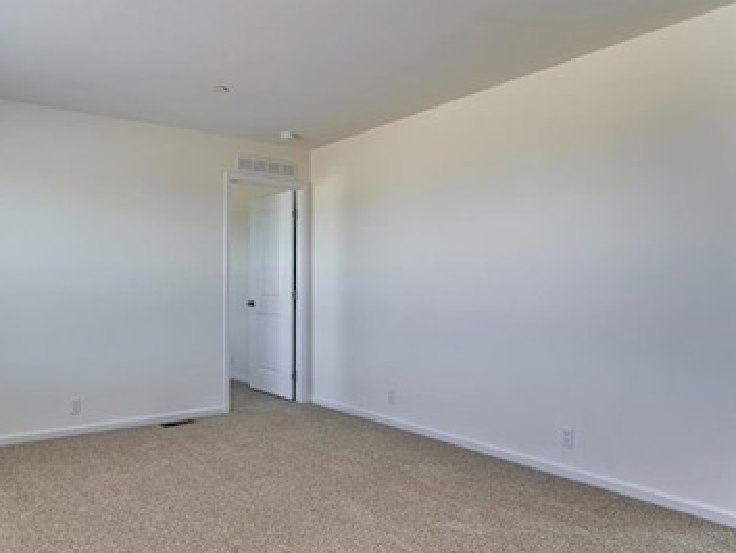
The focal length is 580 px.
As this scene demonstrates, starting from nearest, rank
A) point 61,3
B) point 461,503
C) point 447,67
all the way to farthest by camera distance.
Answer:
point 61,3 → point 461,503 → point 447,67

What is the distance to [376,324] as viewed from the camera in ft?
16.9

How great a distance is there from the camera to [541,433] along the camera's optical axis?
3964 millimetres

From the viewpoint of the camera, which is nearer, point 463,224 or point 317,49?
point 317,49

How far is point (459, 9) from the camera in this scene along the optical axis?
3018mm

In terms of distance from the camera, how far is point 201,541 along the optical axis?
2.60 metres

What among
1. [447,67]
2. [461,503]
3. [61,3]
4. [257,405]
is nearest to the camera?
[61,3]

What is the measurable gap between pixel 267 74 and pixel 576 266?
229cm

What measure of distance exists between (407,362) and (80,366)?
264 centimetres

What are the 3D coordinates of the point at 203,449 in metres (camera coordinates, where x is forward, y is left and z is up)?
(4.05, 1.20, -1.25)

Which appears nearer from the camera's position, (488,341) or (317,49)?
(317,49)

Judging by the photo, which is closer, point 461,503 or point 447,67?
point 461,503

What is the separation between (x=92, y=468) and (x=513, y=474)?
269 centimetres

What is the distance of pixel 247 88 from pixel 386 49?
1089 millimetres

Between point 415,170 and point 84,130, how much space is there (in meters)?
2.68

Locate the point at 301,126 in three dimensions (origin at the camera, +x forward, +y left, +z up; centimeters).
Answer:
(506, 61, 130)

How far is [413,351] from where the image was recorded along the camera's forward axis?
190 inches

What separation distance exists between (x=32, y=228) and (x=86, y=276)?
546mm

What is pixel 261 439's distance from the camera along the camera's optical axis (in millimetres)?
4391

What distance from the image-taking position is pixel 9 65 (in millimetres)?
3382

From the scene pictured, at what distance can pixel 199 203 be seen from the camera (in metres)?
5.08

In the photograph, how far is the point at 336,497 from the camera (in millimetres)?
3253

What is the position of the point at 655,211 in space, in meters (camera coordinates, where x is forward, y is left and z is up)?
(3.47, -1.54, 0.35)
